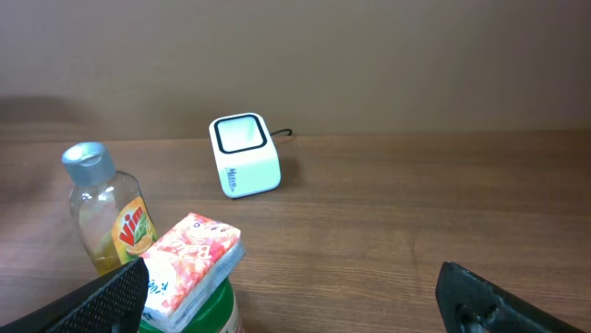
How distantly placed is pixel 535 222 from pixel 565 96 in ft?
1.054

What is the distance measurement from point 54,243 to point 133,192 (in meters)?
0.235

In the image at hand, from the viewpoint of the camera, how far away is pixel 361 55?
20.96 inches

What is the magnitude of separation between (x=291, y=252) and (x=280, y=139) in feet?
1.054

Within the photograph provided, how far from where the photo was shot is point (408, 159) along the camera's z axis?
49.9cm

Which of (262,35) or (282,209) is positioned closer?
(282,209)

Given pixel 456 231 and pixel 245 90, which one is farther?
pixel 245 90

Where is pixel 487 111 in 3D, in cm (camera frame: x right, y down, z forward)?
(36.1, -10.0, 55.2)

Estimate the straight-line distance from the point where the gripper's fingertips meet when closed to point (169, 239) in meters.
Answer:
0.141

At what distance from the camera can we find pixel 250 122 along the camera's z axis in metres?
0.479

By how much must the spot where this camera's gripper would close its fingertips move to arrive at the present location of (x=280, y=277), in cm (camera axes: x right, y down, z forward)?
(-1.3, 8.1, 21.4)

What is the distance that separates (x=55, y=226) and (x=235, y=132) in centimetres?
28.6

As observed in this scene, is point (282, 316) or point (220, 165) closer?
point (282, 316)

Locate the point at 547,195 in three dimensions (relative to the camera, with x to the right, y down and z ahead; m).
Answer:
(0.331, 0.039, 0.385)

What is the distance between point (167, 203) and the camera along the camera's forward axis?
1.471ft

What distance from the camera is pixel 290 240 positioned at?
1.169 feet

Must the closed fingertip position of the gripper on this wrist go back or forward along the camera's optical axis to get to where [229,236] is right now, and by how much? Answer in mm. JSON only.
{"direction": "forward", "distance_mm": 113}

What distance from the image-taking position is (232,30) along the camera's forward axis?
544mm

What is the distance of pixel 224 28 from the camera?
1.782ft

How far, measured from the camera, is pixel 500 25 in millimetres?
479

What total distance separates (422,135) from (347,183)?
22.6 cm

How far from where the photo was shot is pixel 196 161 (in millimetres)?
564

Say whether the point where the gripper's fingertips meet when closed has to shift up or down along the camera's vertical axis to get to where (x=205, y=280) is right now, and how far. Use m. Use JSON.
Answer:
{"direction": "down", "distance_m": 0.036}

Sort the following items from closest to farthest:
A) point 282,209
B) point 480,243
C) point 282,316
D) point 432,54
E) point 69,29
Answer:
1. point 282,316
2. point 480,243
3. point 282,209
4. point 432,54
5. point 69,29

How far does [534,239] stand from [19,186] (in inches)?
31.20

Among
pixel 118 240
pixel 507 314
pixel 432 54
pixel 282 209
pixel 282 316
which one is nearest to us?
pixel 507 314

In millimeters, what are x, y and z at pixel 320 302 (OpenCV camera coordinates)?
(26, 128, 280)
